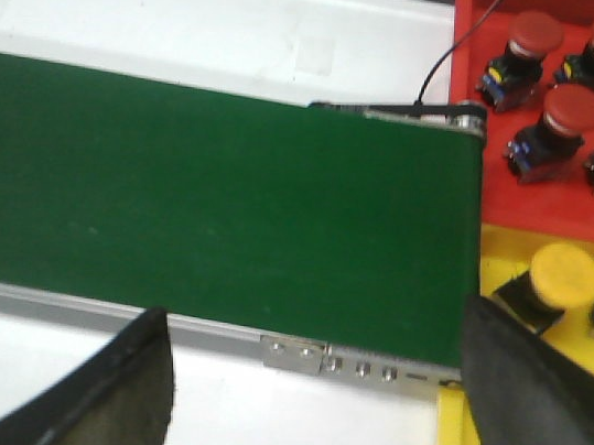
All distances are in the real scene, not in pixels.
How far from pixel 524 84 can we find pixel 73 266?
0.331 meters

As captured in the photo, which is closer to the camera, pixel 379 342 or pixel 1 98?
pixel 379 342

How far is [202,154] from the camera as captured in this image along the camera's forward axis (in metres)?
0.322

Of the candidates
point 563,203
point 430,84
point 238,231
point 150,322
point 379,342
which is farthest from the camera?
point 430,84

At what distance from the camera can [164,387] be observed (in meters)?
0.109

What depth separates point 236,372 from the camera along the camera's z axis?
0.339m

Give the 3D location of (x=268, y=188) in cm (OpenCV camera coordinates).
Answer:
(-1.7, -2.0, 31.3)

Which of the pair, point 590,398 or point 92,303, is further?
point 92,303

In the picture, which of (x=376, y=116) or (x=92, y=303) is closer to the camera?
(x=92, y=303)

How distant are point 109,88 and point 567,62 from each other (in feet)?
1.074

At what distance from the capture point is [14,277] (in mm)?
289

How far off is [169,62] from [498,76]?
0.851ft

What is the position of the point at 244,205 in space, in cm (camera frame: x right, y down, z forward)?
(-3.0, -1.0, 30.8)

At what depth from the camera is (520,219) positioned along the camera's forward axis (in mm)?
349

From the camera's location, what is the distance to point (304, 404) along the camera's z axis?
13.04 inches

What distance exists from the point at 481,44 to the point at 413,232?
23.6cm

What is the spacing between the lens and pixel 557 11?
0.457m

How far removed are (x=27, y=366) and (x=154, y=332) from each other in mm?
280

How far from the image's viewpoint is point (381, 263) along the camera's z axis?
0.966 feet

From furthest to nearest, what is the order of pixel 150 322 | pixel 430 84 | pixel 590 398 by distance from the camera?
pixel 430 84, pixel 150 322, pixel 590 398

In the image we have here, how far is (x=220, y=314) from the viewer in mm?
282

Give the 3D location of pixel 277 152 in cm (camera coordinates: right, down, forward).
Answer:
(-1.2, -4.2, 32.3)

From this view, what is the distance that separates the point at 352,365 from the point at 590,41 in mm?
286
